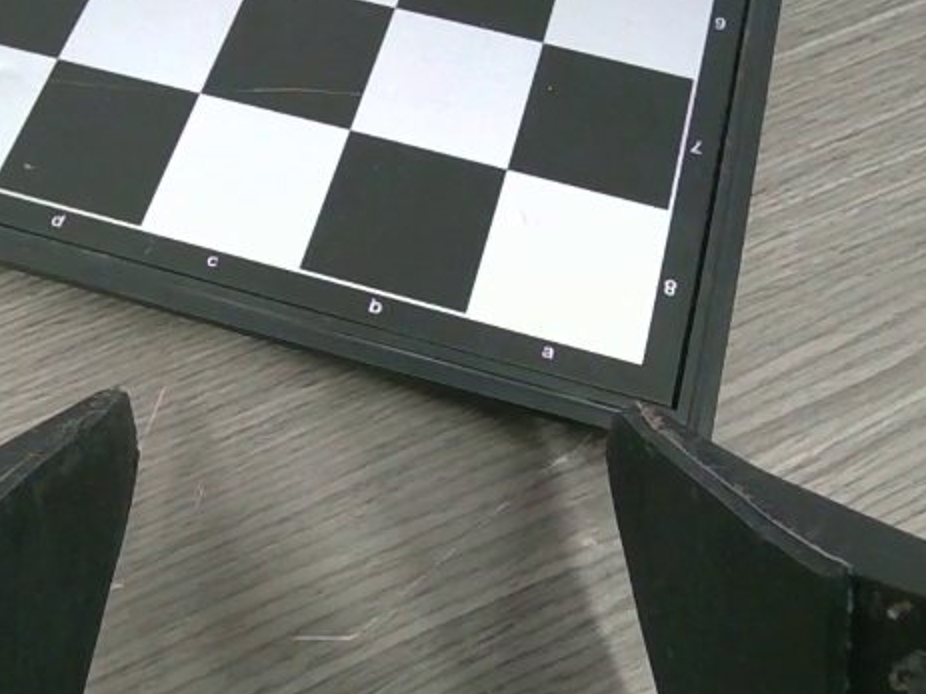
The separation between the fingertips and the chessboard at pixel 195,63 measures ten centimetres.
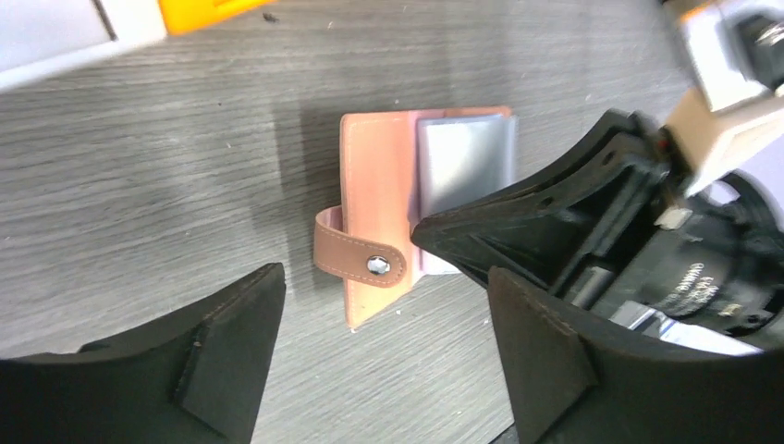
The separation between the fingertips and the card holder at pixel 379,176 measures seven centimetres.
